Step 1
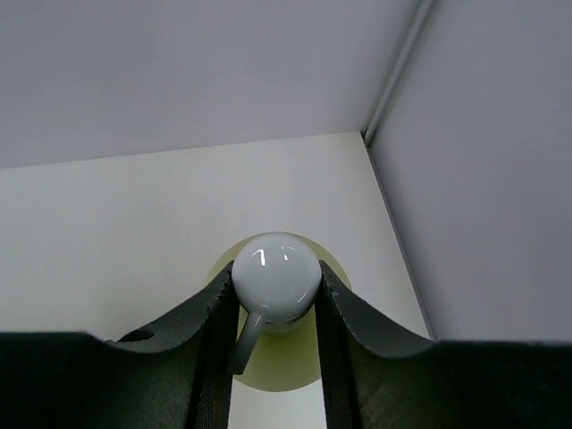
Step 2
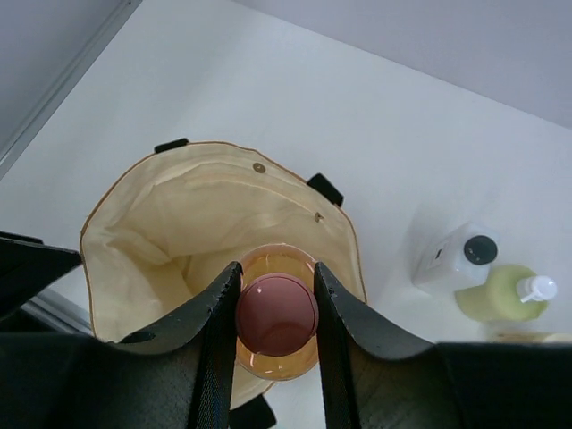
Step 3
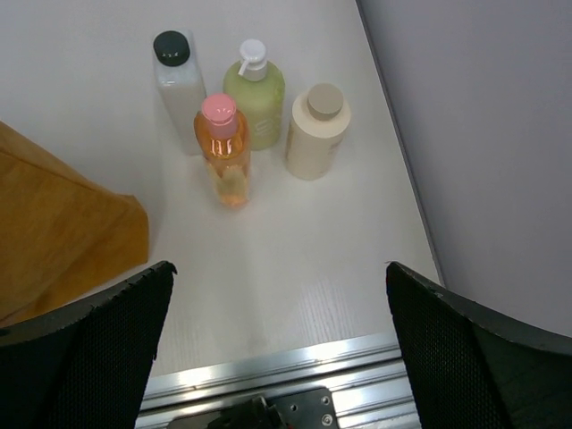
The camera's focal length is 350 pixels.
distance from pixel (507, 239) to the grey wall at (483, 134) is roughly 4.9 inches
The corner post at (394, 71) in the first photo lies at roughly 24.3 inches from the camera.
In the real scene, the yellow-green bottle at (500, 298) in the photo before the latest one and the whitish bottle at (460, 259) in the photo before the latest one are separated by 3.5 inches, point to point.
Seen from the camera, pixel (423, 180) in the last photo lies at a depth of 21.7 inches.
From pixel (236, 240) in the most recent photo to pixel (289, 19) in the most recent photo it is 15.7 inches.
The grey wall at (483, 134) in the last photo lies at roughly 16.0 inches from the camera.
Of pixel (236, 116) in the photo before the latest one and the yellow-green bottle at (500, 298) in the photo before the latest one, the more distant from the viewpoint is pixel (236, 116) in the photo before the latest one.
